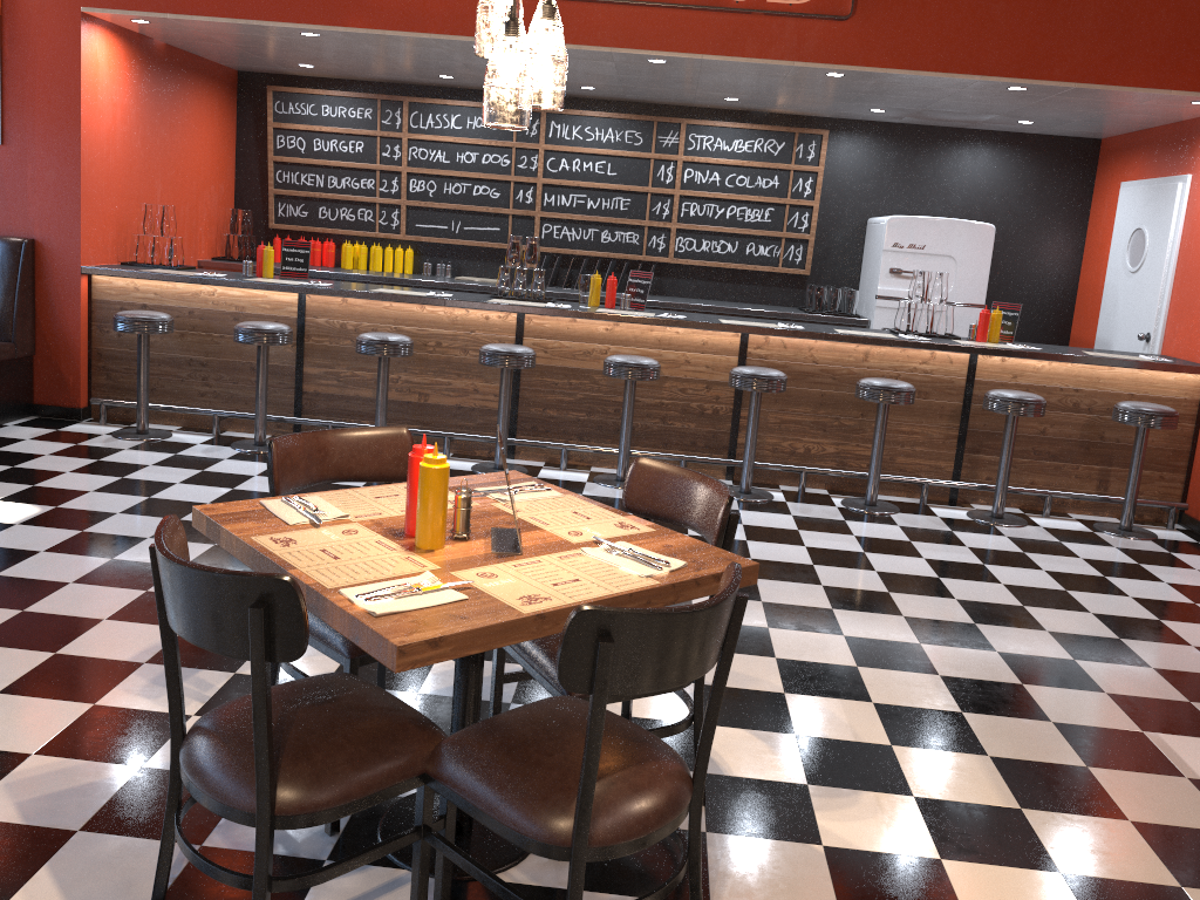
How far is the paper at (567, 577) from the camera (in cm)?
219.4
